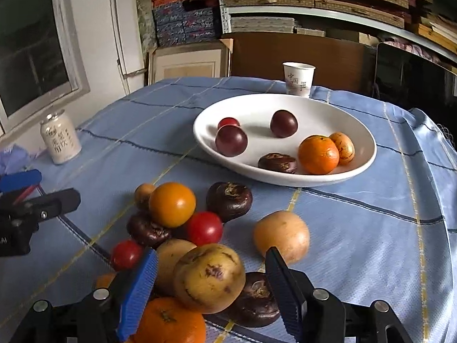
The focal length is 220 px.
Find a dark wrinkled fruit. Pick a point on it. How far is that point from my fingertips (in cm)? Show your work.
Where the fingertips would meet: pixel (214, 255), depth ≈ 12.9 cm
Dark wrinkled fruit: pixel (229, 200), depth ≈ 20.0 cm
Forward = object depth − fingertip depth = 20.0 − 12.9 = 7.1 cm
Right of the fingertips ≈ 1.4 cm
Down from the fingertips ≈ -3.1 cm
Straight-line distance = √(forward² + right² + down²) = √(7.1² + 1.4² + (-3.1)²) = 7.9 cm
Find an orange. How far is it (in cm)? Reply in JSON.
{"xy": [170, 335], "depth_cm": 10.4}
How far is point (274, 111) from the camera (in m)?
0.369
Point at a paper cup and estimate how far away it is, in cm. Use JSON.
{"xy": [299, 74], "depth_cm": 39.6}
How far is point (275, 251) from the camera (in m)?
0.109
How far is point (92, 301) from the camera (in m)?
0.068
